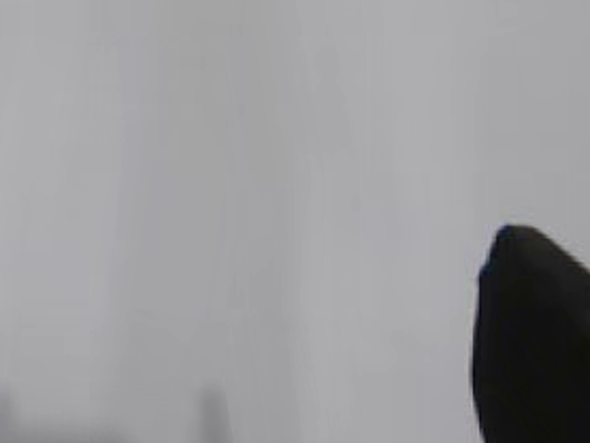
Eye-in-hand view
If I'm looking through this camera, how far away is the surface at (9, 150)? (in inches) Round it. 16 in.
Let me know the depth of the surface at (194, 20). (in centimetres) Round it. 46 cm.
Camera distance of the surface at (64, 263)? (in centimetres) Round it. 39 cm.
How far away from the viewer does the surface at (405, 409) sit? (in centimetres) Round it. 38 cm.
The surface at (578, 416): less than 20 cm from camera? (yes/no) Yes.
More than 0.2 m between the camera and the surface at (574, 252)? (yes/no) Yes.
